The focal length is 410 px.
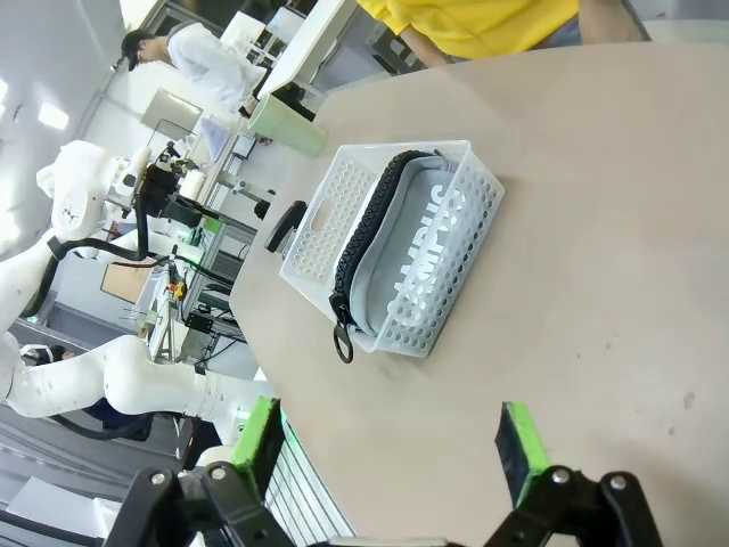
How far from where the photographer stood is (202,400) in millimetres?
813

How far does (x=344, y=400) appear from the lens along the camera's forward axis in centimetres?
49.1

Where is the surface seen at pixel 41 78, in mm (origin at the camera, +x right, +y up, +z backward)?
(-2720, 1709, -2374)

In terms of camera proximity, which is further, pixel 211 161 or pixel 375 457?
pixel 211 161

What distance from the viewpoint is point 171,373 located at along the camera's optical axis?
78.1 centimetres

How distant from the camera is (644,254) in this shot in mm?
260

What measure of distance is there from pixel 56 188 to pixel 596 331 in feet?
2.66

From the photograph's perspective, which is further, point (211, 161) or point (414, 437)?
point (211, 161)

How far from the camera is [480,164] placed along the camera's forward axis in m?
0.36

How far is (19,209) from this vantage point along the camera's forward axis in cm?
300.6

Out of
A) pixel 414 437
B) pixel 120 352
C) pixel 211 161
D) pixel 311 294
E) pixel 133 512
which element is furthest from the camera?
pixel 211 161

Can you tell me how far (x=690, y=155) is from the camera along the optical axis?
24.2cm

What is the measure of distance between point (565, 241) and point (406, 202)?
0.527ft

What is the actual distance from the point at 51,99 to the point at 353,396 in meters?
4.00

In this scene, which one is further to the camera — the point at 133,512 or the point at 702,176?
the point at 702,176

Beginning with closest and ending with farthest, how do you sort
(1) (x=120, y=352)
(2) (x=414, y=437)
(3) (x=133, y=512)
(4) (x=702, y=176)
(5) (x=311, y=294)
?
(3) (x=133, y=512) < (4) (x=702, y=176) < (2) (x=414, y=437) < (5) (x=311, y=294) < (1) (x=120, y=352)

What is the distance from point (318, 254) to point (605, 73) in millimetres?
454

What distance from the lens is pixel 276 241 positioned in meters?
0.77

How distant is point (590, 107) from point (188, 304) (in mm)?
2156

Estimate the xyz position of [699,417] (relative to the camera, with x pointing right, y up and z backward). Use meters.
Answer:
(0.211, -0.086, -0.188)

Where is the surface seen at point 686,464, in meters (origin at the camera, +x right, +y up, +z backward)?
(0.202, -0.115, -0.184)

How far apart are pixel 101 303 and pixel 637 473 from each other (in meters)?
4.69

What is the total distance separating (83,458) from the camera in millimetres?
2542
